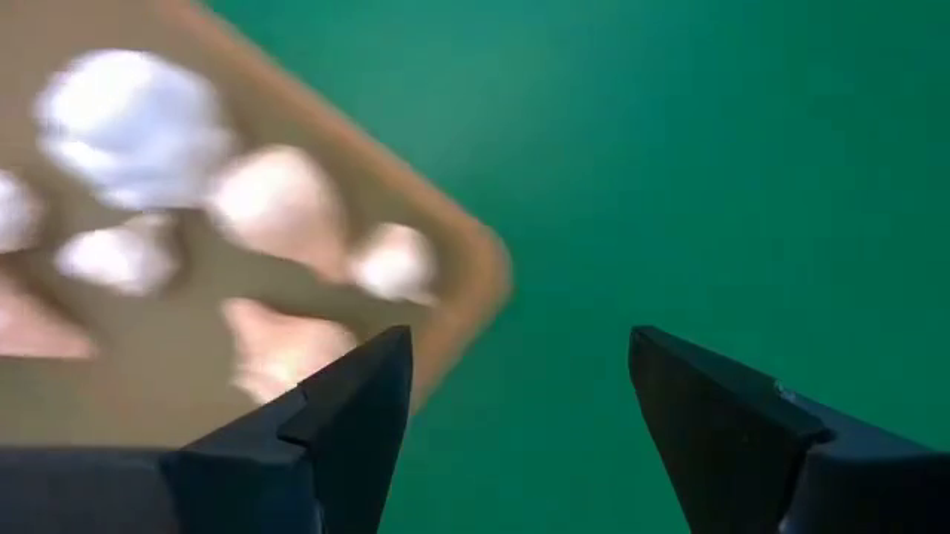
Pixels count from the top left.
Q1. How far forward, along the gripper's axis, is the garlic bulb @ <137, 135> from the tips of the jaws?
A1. 7.4 cm.

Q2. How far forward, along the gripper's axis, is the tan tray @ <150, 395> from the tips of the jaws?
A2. 9.2 cm.

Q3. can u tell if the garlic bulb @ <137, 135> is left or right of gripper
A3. Easy: left.

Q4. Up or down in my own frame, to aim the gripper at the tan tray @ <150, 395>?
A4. Go down.

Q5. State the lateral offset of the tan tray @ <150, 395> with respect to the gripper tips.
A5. Probably 16.3 cm left.

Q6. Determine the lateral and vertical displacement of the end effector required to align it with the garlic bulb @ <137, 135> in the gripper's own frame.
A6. It's 12.8 cm left and 4.3 cm up.

